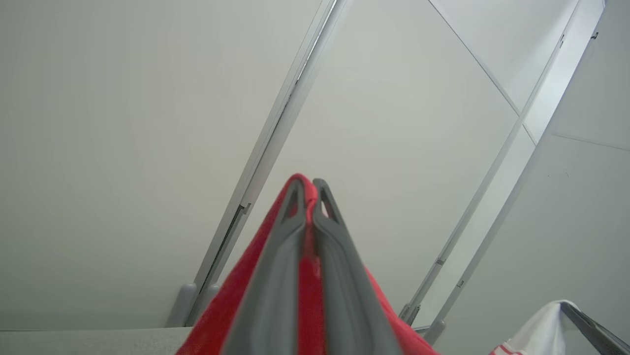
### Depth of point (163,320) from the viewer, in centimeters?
63.4 centimeters

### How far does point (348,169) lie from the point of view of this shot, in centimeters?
76.2 centimeters

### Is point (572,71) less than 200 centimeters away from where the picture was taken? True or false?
true

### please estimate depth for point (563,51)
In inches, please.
43.3 inches

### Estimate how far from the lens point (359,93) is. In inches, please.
27.2 inches

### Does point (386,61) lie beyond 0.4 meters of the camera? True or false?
true

